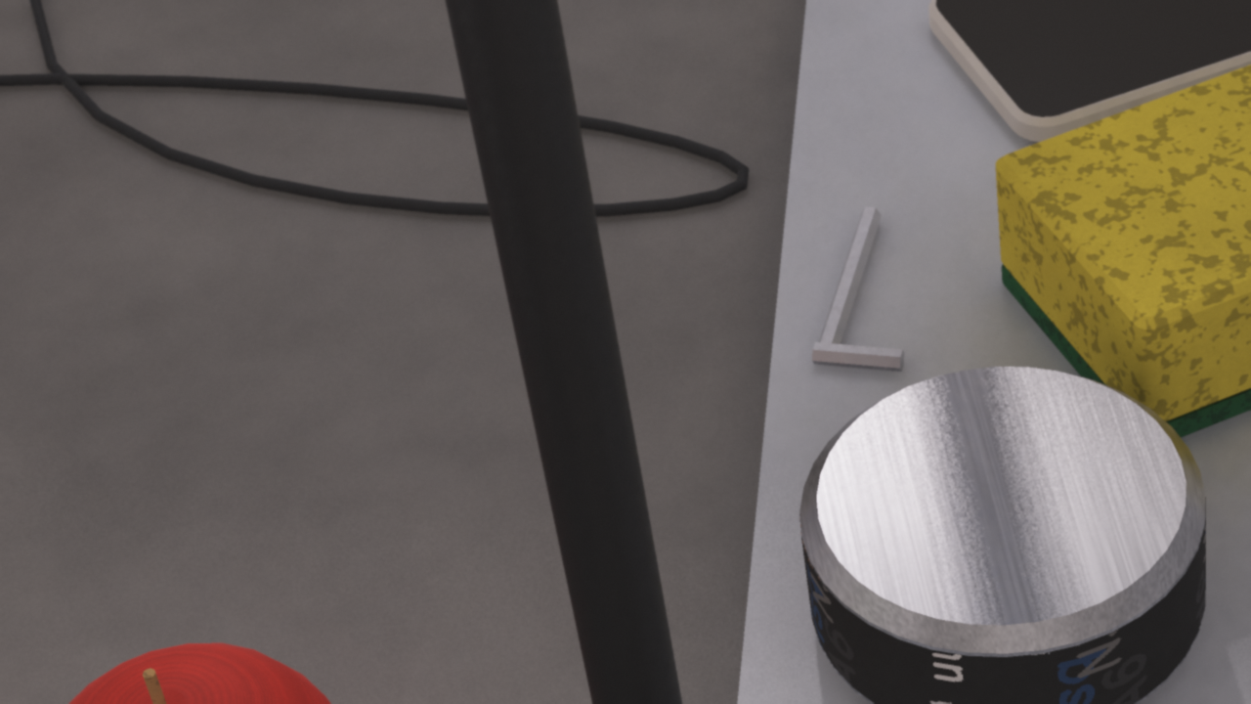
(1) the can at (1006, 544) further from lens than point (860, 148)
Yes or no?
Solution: No
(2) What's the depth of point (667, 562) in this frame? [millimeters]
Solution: ~662 mm
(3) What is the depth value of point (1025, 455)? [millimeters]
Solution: ~607 mm
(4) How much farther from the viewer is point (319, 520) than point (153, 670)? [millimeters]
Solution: ~133 mm
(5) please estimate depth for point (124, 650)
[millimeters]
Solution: ~664 mm
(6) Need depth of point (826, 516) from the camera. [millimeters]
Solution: ~601 mm
